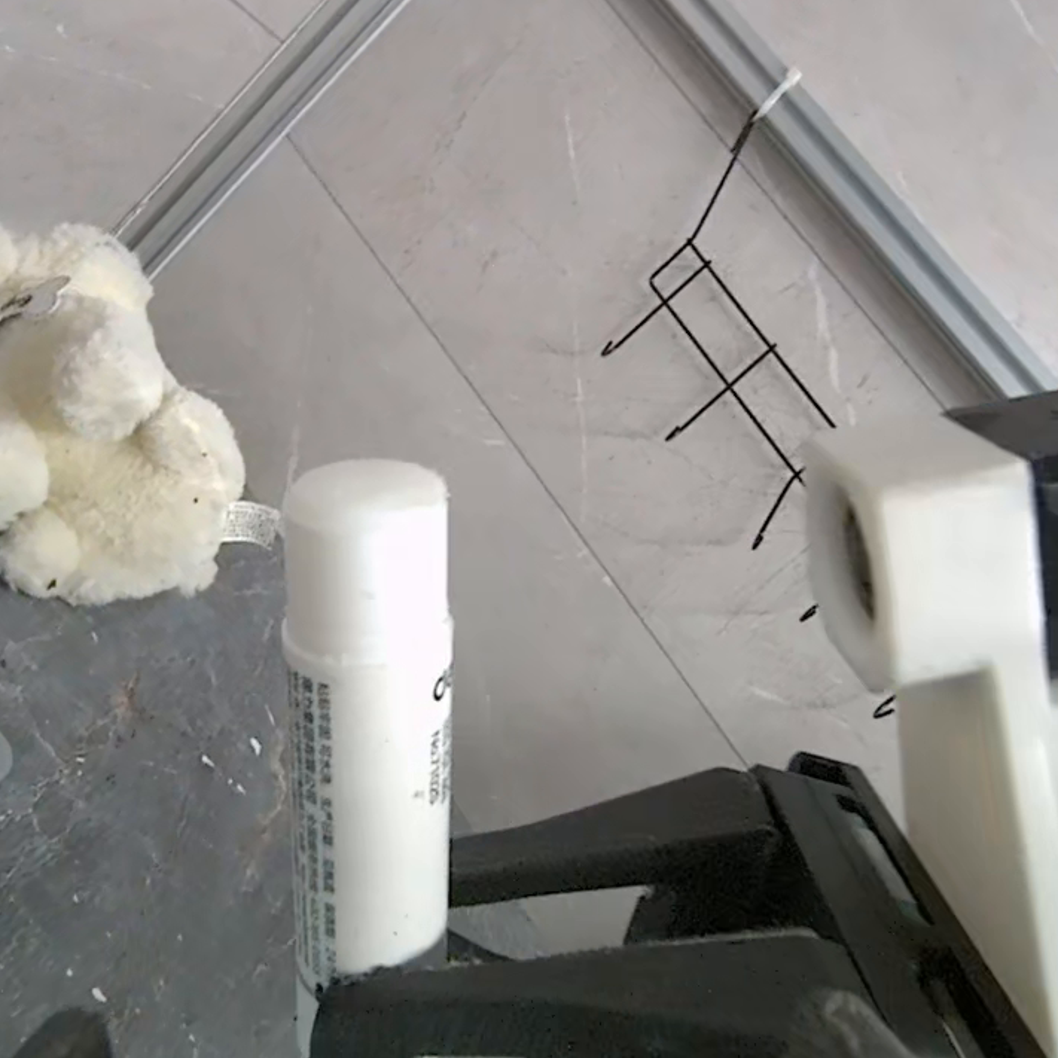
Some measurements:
Input: Estimate the physical length of the glue stick from the picture. No need to be exact.
Output: About 72 millimeters.
Input: Give me the width of the glue stick, please. No need to be exact.
Output: About 23 millimeters.
Input: Give the 3D distance separating the white plush toy located at 84,456 and the glue stick located at 371,636. No need to be exact.
Output: About 404 millimeters.
